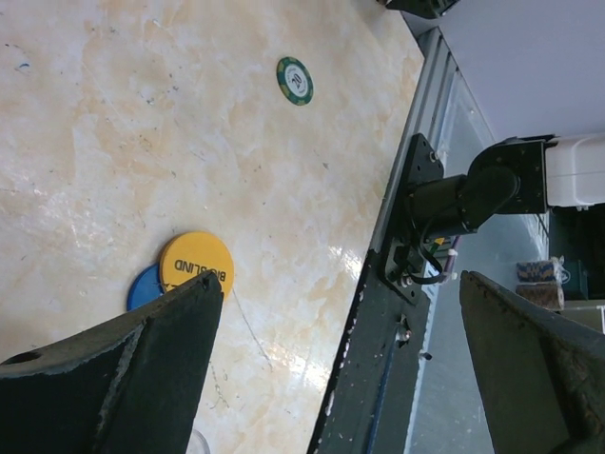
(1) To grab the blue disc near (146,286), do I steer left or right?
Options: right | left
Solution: left
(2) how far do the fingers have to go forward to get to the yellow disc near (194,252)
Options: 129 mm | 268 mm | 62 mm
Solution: 62 mm
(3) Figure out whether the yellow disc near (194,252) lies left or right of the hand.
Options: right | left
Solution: left
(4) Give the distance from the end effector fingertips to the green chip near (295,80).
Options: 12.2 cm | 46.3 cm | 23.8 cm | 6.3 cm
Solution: 23.8 cm
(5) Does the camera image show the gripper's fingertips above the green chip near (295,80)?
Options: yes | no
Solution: no
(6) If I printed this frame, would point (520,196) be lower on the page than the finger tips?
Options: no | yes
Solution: no
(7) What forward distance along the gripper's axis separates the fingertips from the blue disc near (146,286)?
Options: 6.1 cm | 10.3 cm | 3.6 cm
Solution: 3.6 cm
